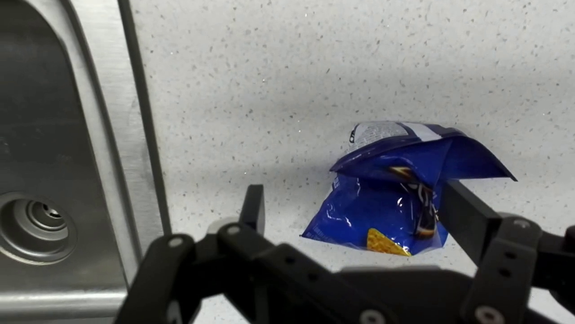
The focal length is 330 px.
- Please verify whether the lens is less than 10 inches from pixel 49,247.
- No
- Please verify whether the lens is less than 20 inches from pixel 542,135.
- Yes
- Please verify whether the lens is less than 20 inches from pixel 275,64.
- Yes
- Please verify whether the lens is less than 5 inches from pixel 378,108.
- No
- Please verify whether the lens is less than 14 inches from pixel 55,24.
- Yes
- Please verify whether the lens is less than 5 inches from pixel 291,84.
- No
